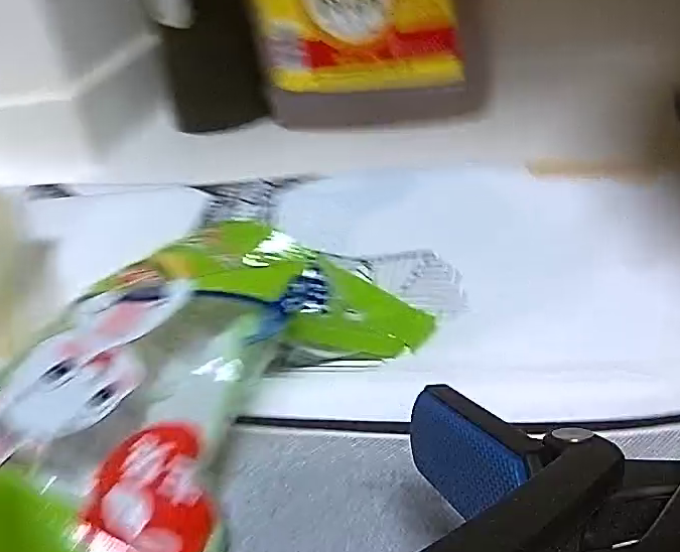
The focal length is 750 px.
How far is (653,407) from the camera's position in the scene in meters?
0.199

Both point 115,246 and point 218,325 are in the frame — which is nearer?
point 218,325

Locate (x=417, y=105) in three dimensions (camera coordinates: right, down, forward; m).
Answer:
(0.047, -0.098, 0.433)

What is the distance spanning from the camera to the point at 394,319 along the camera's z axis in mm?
246

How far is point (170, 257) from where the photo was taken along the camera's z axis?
257 millimetres

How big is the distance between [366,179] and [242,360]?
13.5 centimetres

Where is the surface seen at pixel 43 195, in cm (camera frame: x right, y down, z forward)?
(-16.9, -4.5, 40.8)

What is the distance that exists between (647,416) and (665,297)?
5.2 centimetres

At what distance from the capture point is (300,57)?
43.2cm

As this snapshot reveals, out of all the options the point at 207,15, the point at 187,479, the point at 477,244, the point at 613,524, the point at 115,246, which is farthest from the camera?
the point at 207,15

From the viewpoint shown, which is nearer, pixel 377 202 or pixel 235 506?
pixel 235 506

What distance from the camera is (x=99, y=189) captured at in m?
0.399

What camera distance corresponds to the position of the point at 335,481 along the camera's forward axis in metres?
0.207

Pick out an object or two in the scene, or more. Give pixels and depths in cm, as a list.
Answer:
- green-and-white printed snack wrapper (135, 393): 20.5 cm
- grey cloth mat (367, 504): 19.8 cm

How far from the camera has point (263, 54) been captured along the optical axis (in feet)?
1.467

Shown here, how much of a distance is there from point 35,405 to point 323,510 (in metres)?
0.086

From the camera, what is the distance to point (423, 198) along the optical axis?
1.006ft

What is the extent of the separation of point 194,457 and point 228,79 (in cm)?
32.8
